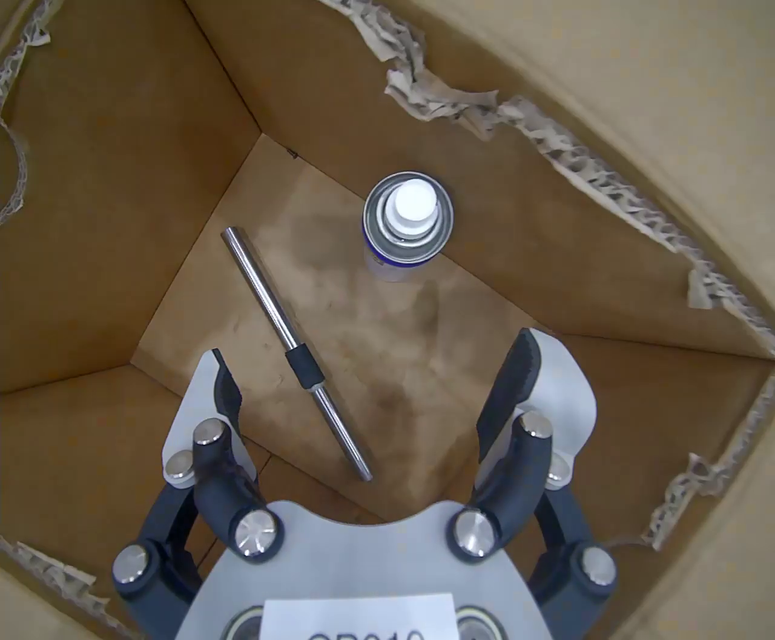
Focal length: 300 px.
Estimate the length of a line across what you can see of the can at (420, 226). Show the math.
Actual size: about 4.4 cm
Endpoints: (362, 226), (452, 226)
Size in the image = 452 - 362 = 90 px
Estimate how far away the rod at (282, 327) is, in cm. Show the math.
Actual size: about 22.4 cm
Endpoints: (228, 227), (367, 481)
Size in the image = sqrt((367 - 228)^2 + (481 - 227)^2) = 290 px
Depth = focal length * actual size / size in the image = 300 * 22.4 / 290 = 23.2 cm
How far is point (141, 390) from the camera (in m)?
0.22
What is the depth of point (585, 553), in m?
0.06
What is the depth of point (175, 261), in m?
0.22
